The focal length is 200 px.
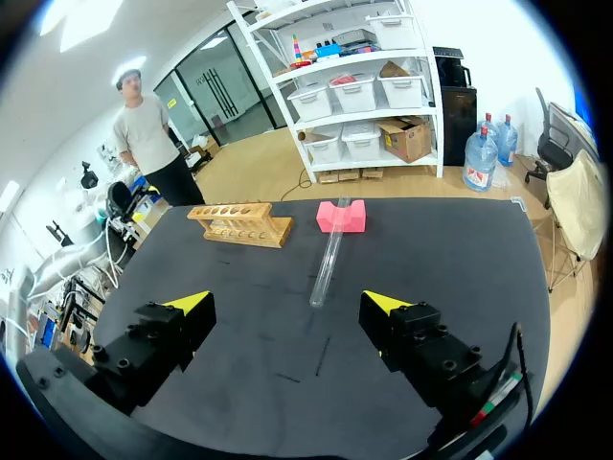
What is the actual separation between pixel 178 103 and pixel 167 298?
4.97 m

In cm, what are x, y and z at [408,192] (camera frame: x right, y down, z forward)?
(86.1, -23.4, 133.5)

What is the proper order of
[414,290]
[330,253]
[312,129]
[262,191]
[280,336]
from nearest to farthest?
[414,290]
[280,336]
[330,253]
[312,129]
[262,191]

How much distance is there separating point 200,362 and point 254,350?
0.11 metres

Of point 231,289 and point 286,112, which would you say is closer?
point 231,289

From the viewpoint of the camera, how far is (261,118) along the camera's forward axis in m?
3.45

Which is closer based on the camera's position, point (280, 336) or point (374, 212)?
point (280, 336)

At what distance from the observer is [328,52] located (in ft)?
3.16

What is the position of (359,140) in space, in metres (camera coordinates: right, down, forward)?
(0.491, -0.619, 1.366)

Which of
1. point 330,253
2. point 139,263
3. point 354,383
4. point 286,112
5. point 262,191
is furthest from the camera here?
point 262,191

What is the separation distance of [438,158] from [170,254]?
1733 mm

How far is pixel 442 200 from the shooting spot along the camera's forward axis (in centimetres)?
31.1

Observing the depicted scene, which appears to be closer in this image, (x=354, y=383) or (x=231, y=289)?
(x=354, y=383)

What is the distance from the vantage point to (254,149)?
10.233 feet

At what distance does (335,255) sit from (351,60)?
4.127 feet

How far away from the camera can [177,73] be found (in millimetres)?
2873

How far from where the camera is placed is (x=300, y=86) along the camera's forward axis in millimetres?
1586

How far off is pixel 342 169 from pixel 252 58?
8.636 feet

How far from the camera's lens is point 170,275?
1.489ft

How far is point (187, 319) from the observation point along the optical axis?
7.2 cm

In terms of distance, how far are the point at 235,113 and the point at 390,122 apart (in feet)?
10.70

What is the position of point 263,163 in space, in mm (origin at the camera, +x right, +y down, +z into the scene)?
(-395, -796, 2591)

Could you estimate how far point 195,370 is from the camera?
9.93 inches
